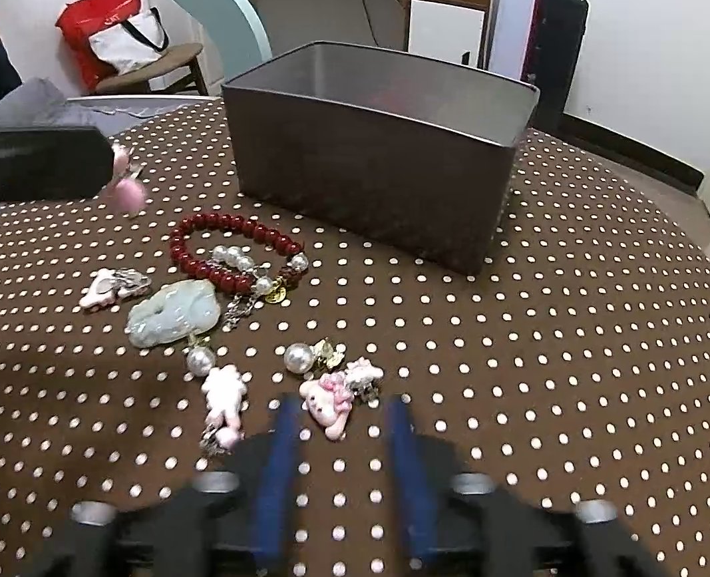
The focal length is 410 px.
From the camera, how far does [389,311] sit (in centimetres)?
17.0

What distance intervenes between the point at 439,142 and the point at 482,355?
84mm

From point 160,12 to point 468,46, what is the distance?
1.418m

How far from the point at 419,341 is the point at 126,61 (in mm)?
1643

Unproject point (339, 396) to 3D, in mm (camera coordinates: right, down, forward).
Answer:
(-5, 37, 137)

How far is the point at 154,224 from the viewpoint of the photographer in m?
0.208

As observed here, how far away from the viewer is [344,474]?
0.125 m

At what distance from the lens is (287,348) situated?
0.157 meters

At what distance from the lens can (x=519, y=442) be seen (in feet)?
0.431

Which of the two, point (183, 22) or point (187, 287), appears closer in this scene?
point (187, 287)

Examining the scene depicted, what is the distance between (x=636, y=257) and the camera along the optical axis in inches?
7.81

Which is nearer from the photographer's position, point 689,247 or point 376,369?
point 376,369

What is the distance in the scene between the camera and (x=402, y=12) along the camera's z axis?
171.1 cm

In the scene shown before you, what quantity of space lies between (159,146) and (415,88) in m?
0.185

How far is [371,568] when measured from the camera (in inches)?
4.08

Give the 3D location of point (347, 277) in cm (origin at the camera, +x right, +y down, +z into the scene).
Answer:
(-0.4, -0.5, 18.2)

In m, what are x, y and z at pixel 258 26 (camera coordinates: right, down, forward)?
(-0.168, -0.475, 0.622)

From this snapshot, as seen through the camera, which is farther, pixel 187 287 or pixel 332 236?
pixel 332 236

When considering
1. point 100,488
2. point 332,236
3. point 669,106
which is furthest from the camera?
point 669,106

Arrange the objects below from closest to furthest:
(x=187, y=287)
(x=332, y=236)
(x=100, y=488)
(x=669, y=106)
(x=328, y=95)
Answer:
(x=100, y=488) < (x=187, y=287) < (x=332, y=236) < (x=328, y=95) < (x=669, y=106)

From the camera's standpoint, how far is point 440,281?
182 mm

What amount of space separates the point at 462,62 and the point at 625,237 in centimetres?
135.1

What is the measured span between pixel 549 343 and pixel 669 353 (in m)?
0.072
